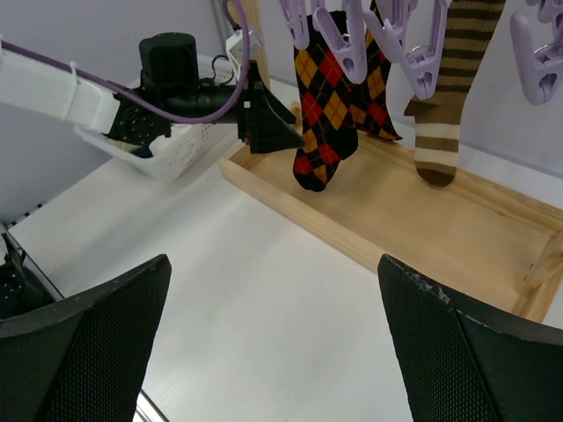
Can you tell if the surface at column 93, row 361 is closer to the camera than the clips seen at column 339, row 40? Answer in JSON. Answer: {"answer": true}
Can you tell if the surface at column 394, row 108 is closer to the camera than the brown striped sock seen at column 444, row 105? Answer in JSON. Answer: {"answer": false}
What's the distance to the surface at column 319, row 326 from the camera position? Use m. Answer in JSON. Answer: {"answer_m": 0.500}
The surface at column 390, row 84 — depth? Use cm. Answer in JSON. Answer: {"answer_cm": 75.2}
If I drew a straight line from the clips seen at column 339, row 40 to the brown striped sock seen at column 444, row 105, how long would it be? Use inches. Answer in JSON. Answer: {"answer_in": 14.0}
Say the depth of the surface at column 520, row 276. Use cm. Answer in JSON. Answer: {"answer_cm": 50.6}
